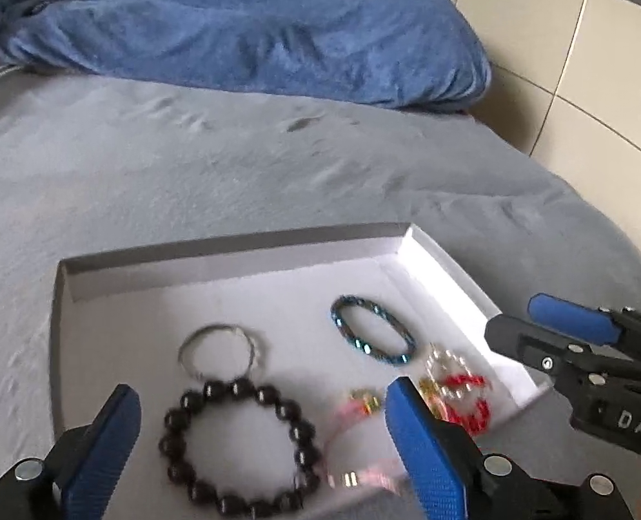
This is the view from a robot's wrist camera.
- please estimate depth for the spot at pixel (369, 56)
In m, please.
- 0.89 meters.
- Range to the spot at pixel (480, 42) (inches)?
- That's 38 inches.
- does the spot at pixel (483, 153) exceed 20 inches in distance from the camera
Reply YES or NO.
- YES
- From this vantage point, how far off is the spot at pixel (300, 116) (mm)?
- Approximately 674 millimeters.
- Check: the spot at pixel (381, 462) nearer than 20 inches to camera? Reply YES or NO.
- YES
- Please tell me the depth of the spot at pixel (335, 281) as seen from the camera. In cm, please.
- Looks like 31 centimeters.
